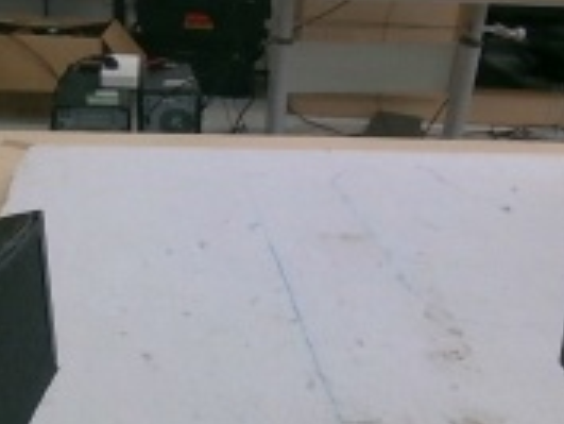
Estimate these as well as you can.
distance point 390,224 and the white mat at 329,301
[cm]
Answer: 9.6 centimetres
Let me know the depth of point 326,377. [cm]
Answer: 25.2 centimetres
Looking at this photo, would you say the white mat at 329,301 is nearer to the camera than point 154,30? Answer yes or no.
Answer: yes
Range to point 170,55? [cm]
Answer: 262.4 centimetres
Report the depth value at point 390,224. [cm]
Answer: 38.3 centimetres
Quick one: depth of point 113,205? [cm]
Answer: 37.1 centimetres
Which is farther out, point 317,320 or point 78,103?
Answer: point 78,103
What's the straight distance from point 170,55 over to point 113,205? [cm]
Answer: 235.3 centimetres
